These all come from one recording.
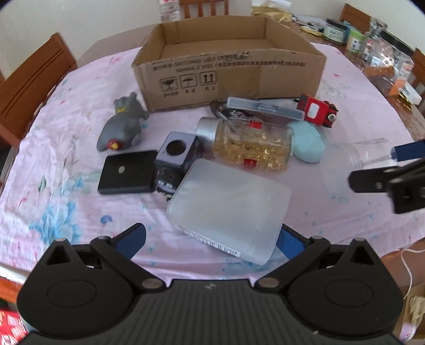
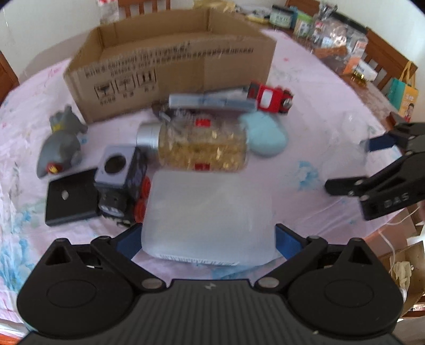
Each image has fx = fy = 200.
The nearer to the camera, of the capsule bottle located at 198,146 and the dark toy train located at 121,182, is the dark toy train.
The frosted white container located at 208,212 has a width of 3 inches.
